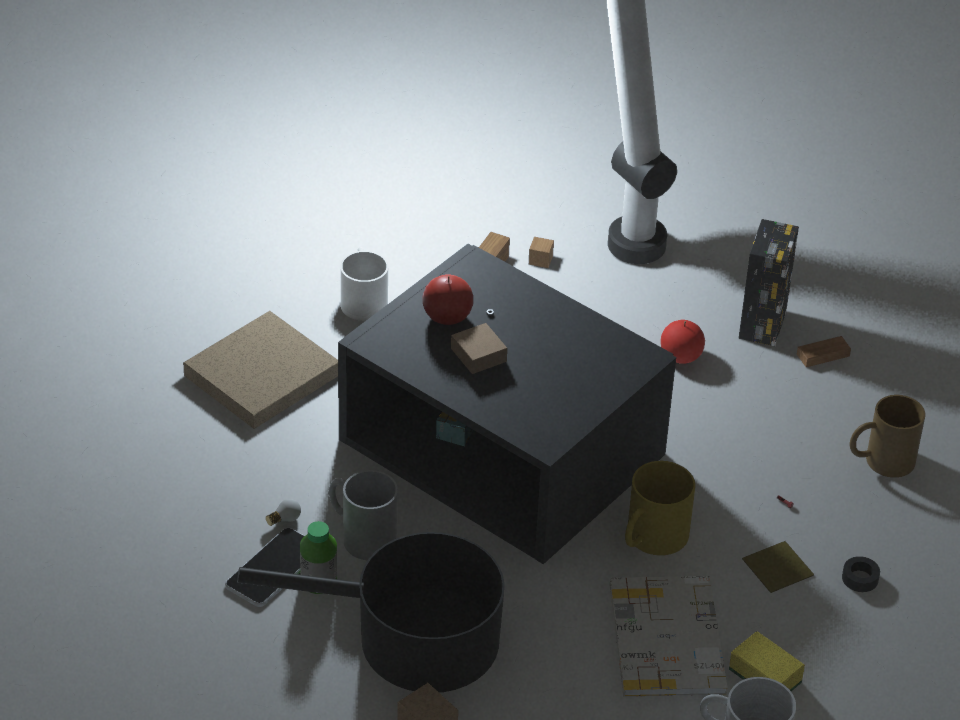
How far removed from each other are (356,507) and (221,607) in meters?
0.238

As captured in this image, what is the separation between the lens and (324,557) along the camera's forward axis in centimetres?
364.6

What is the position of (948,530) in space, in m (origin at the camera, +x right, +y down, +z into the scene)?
(0.694, 0.252, 3.829)

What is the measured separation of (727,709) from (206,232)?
1.322 m

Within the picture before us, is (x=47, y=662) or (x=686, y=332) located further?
(x=686, y=332)

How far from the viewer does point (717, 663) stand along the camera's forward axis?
3603 millimetres

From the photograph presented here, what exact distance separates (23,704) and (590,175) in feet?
4.742

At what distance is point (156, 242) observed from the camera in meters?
4.260

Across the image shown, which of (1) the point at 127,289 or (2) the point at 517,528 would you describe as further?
(1) the point at 127,289

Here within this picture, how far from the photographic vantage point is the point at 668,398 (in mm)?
3840

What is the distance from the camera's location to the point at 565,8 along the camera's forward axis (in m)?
4.796

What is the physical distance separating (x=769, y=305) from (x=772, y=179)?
0.435 meters

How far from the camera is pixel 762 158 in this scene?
4479 millimetres

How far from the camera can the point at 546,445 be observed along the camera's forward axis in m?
3.649

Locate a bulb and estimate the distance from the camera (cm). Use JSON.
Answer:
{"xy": [285, 512], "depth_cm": 377.6}

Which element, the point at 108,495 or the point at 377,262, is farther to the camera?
the point at 377,262

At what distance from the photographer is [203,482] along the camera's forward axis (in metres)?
3.853

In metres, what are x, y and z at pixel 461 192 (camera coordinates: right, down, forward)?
(-0.031, -0.284, 4.383)

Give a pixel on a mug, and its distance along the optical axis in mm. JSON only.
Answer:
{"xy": [892, 436], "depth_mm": 3853}
